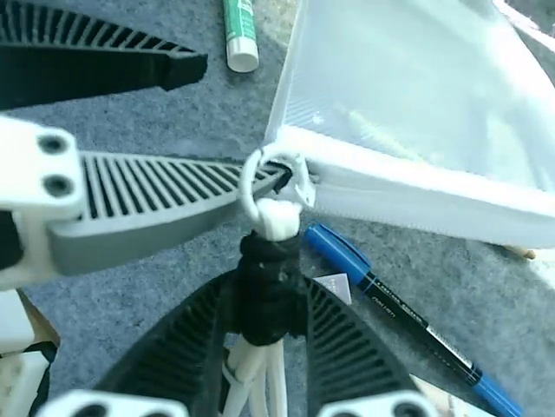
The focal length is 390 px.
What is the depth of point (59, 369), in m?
0.208
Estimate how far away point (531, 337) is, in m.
0.211
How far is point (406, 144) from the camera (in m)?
0.236
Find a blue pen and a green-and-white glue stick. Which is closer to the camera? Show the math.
Blue pen: pixel (321, 238), depth ≈ 21.6 cm
Green-and-white glue stick: pixel (241, 47), depth ≈ 24.3 cm
Compare the depths: 21.6 < 24.3
Closer to the camera: blue pen
